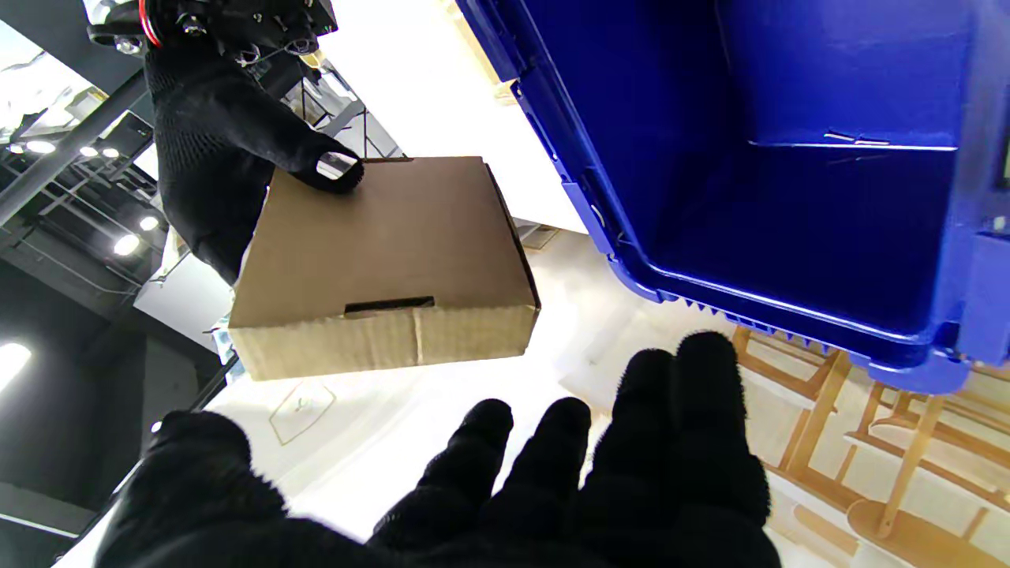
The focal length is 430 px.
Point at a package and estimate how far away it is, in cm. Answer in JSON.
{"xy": [387, 259], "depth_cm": 16.3}
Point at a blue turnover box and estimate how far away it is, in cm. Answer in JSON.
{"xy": [790, 158], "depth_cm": 30.8}
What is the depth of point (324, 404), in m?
0.811
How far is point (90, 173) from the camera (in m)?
3.754
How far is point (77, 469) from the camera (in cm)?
291.3
